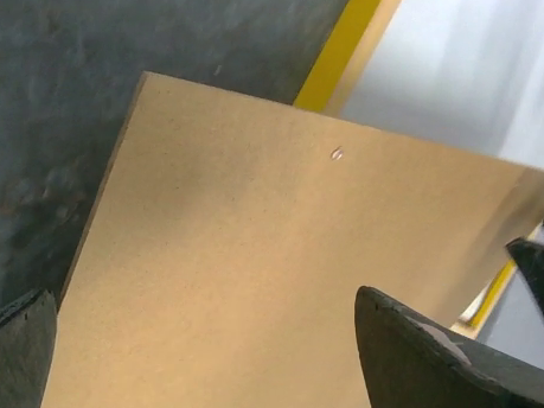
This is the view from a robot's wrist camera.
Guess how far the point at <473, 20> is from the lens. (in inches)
~14.5 inches

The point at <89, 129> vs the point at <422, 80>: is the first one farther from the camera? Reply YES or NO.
NO

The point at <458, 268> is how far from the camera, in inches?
~15.1 inches

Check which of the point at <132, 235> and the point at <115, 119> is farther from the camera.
The point at <115, 119>

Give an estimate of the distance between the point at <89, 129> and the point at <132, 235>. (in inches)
~3.2 inches

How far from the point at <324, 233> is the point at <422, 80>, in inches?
~7.1 inches

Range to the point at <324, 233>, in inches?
~8.6 inches

